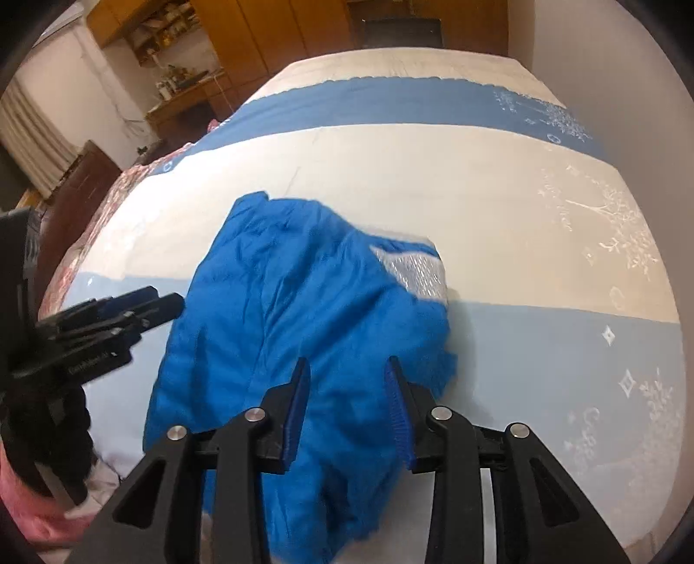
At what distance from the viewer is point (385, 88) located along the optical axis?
0.444 metres

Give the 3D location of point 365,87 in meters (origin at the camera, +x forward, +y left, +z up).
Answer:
(0.461, -0.037, 0.461)

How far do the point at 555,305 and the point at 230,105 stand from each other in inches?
93.21

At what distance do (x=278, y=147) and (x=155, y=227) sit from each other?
0.270m

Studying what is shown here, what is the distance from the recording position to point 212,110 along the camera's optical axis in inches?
63.98

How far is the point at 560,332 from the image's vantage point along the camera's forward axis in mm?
192

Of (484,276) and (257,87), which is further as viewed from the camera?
(257,87)

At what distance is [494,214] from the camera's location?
0.859 feet

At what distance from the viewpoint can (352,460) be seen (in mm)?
138

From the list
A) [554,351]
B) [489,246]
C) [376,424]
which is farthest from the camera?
[489,246]

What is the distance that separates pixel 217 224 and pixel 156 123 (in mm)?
2579

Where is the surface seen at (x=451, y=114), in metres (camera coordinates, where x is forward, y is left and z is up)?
(0.362, -0.177, 0.315)

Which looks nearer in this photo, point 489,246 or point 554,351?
point 554,351

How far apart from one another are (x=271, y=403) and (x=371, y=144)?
0.381m

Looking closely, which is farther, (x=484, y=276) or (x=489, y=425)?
(x=484, y=276)

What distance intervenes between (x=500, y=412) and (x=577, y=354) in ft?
0.321

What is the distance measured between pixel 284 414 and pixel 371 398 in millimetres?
82

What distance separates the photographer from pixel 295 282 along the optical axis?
0.199m

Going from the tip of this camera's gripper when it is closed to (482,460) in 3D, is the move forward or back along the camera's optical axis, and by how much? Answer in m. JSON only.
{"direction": "back", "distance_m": 0.066}

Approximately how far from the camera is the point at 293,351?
0.574 ft

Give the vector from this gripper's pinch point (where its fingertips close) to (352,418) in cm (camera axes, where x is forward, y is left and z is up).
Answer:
(1.8, -0.1, -3.4)

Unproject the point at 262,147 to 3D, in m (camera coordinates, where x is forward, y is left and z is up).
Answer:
(0.420, 0.158, 0.274)

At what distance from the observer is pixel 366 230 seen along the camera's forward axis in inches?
10.98

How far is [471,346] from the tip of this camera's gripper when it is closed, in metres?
0.130

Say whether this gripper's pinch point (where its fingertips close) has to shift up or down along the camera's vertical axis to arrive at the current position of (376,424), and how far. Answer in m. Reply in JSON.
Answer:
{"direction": "down", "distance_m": 0.039}

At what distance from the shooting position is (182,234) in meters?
0.358

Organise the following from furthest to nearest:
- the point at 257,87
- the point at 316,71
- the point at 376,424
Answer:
the point at 257,87 > the point at 316,71 > the point at 376,424
